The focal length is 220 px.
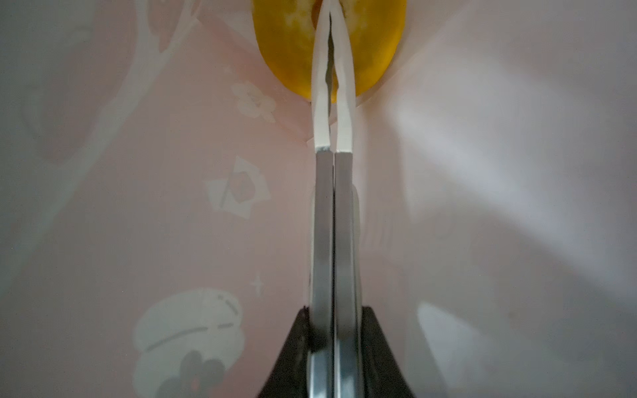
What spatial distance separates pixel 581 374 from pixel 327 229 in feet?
0.441

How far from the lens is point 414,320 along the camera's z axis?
0.146 meters

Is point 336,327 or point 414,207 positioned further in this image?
point 414,207

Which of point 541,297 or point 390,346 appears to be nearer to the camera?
point 541,297

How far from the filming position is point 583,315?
0.348ft

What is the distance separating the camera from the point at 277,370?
0.064m

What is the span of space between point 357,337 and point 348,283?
1.7 centimetres

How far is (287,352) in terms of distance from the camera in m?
0.070

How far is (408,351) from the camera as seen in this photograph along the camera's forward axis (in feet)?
0.478

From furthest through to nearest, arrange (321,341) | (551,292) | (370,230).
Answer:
1. (370,230)
2. (551,292)
3. (321,341)

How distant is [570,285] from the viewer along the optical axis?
11.0cm

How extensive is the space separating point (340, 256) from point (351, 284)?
0.034 ft

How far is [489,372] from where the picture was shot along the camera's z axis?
12.3cm

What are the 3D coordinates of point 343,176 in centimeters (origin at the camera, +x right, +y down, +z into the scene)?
(0.4, -0.6, 9.4)

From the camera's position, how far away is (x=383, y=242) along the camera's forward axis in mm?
165

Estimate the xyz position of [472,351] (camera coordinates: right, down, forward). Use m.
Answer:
(0.079, 0.086, 0.128)

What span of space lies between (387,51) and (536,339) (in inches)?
7.05

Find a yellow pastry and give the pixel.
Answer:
[286,45]
